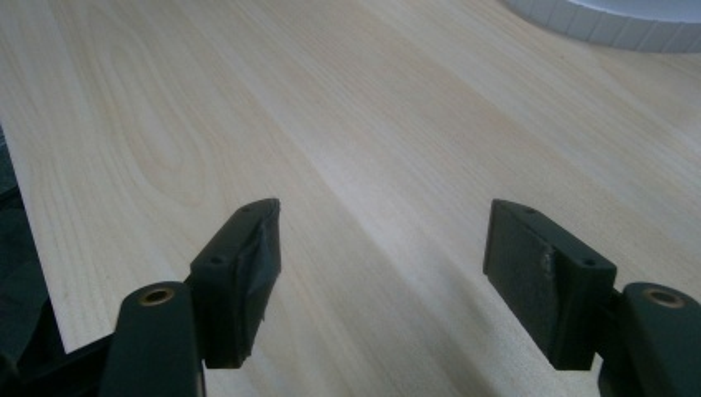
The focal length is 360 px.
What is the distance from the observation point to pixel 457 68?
170mm

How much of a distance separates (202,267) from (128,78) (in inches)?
6.56

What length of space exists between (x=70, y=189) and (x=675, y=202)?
0.798 feet

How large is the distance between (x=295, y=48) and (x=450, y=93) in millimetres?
83

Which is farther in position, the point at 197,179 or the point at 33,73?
the point at 33,73

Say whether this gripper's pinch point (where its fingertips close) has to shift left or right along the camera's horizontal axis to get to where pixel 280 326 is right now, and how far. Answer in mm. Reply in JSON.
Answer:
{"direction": "left", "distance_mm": 33}

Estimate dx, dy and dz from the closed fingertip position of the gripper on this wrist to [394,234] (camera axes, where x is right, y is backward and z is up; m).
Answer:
(0.008, -0.022, -0.007)

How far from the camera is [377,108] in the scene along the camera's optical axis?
16.2 cm

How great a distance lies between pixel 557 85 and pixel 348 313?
0.135 m

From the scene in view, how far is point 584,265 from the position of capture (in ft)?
0.219

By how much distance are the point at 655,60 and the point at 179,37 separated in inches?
9.30

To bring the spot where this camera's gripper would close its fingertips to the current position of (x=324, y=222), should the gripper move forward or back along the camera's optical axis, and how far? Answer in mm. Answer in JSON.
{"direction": "forward", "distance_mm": 26}

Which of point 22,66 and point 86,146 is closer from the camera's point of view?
point 86,146

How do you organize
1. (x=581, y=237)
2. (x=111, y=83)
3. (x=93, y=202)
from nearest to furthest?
(x=581, y=237), (x=93, y=202), (x=111, y=83)

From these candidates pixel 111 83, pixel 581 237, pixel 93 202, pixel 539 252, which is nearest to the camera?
pixel 539 252

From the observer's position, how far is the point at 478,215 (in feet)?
0.442

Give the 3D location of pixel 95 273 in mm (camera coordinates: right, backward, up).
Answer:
(-98, -137, -29)

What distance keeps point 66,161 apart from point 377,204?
0.470ft

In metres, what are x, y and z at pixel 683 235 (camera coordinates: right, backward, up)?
(0.117, -0.125, -0.013)

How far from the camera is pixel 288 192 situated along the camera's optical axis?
14.6 centimetres

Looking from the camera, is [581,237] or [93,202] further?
[93,202]

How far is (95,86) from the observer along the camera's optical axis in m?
0.184

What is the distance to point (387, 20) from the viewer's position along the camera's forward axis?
0.619 ft

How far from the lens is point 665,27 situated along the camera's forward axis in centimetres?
15.5

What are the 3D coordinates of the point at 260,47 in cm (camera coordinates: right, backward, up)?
(-4.7, -18.7, 7.9)

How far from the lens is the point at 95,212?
149mm

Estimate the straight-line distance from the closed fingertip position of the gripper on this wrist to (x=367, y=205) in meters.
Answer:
0.028
